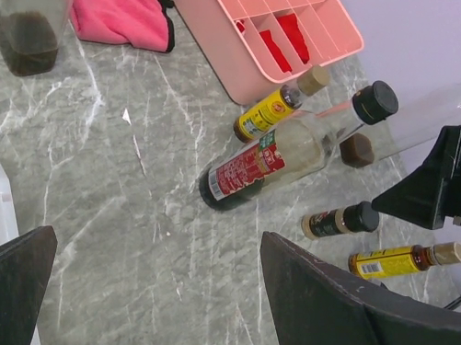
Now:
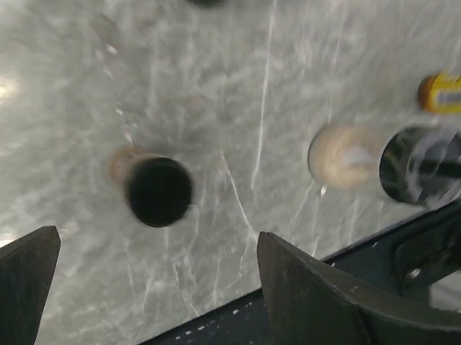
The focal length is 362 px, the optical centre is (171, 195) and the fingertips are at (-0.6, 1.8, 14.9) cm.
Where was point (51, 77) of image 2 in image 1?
[132, 249]
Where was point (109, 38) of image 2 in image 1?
[166, 226]
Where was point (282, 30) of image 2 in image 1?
[264, 226]
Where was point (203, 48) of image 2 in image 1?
[220, 235]
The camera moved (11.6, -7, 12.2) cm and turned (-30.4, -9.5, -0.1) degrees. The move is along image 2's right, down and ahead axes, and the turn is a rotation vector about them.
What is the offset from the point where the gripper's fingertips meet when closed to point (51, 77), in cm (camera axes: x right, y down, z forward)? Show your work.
Same point in image 1: (132, 249)
Lens distortion: small
With the camera's turn undone = (132, 249) rotated by (30.4, 9.5, 0.1) degrees = (193, 49)
Shift in x = 193 - 51 = 142 px
Pixels from centre = 193 - 171 = 22 px
Depth = (focal length · move right - pixels from centre · move ahead) / shift = (362 · 11.6 - 22 · 12.2) / 142 = (4199.2 - 268.4) / 142 = 3930.8 / 142 = 27.7 cm
Right of the camera = (x - centre x) · depth / focal length = (51 - 171) · 27.7 / 362 = -9.2 cm
Down from the camera = (y - centre y) · depth / focal length = (77 - 195) · 27.7 / 362 = -9.0 cm
Offset = (right, down, depth) - fingertips = (-9.2, -9.0, 27.7) - (-0.6, 1.8, 14.9) = (-8.6, -10.8, 12.8) cm
Between the fingers? no
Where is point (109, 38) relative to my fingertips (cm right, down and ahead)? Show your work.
Same point in image 1: (166, 226)
Lens distortion: small
With the camera's turn undone = (166, 226) rotated by (30.4, 9.5, 0.1) degrees = (231, 21)
Shift in x = 231 - 109 = 122 px
Pixels from centre = 231 - 171 = 60 px
Depth = (focal length · move right - pixels from centre · move ahead) / shift = (362 · 11.6 - 60 · 12.2) / 122 = (4199.2 - 732) / 122 = 3467.2 / 122 = 28.4 cm
Right of the camera ≈ -5.0 cm
Down from the camera ≈ -12.5 cm
Offset = (right, down, depth) - fingertips = (-5.0, -12.5, 28.4) - (-0.6, 1.8, 14.9) = (-4.4, -14.3, 13.5) cm
Between the fingers? no
